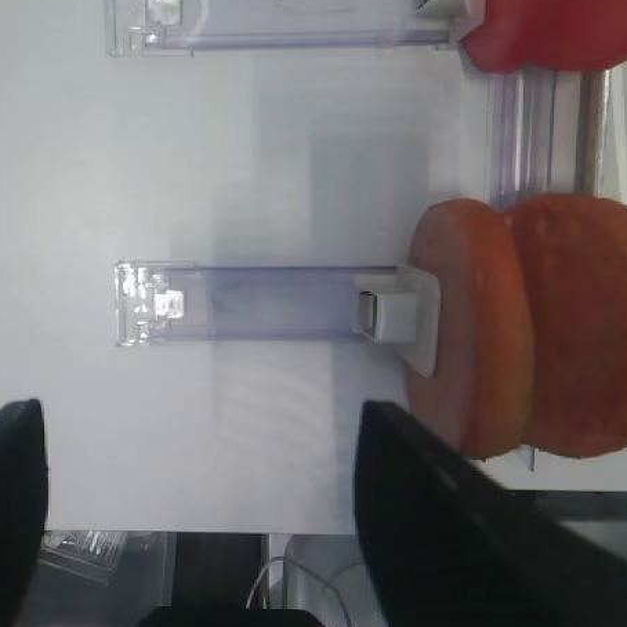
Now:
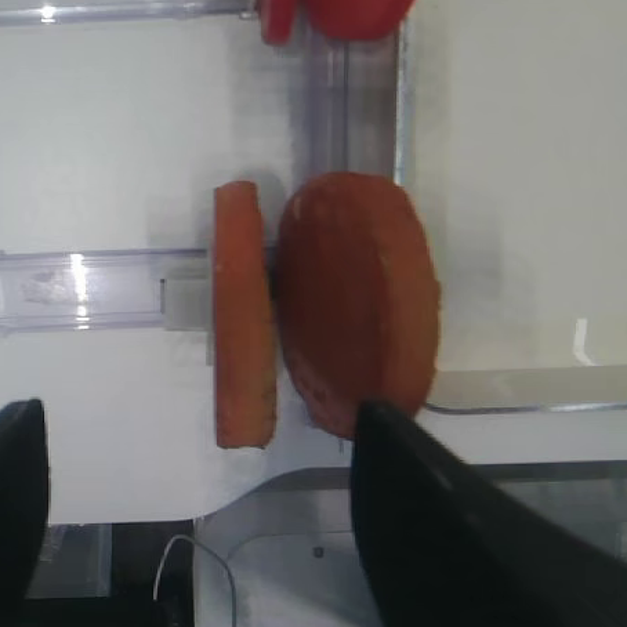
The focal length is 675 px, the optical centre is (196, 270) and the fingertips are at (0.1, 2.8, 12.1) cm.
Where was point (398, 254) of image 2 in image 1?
out of view
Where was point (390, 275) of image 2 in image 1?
out of view
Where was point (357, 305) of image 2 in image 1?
[598, 321]
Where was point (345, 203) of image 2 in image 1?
[580, 223]
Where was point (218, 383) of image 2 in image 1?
[475, 389]
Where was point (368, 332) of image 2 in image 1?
[615, 346]
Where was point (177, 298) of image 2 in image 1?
[388, 312]
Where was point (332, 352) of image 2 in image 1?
[556, 370]
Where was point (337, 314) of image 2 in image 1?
[566, 331]
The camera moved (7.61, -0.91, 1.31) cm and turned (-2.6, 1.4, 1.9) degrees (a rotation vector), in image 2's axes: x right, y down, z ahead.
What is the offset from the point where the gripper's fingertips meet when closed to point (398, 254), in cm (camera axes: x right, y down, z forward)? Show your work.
In image 1: out of view, so can't triangulate
Depth ≈ 20.0 cm
Right of the camera = (x − centre x) × depth ÷ focal length = (398 − 196) × 20.0 ÷ 675 = 6.0 cm
Down from the camera = (y − centre y) × depth ÷ focal length = (254 − 270) × 20.0 ÷ 675 = -0.5 cm
From the fingertips = (right, down, depth) − fingertips = (6.0, -0.5, 20.0) − (0.1, 2.8, 12.1) = (5.9, -3.3, 7.9) cm
Would closing now pinch that exact spot? no
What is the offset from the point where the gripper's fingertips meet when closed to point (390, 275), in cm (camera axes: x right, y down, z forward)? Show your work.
In image 1: out of view, so can't triangulate
Depth ≈ 19.9 cm
Right of the camera = (x − centre x) × depth ÷ focal length = (390 − 196) × 19.9 ÷ 675 = 5.7 cm
Down from the camera = (y − centre y) × depth ÷ focal length = (275 − 270) × 19.9 ÷ 675 = 0.1 cm
From the fingertips = (right, down, depth) − fingertips = (5.7, 0.1, 19.9) − (0.1, 2.8, 12.1) = (5.6, -2.7, 7.8) cm
Would closing now pinch that exact spot? no
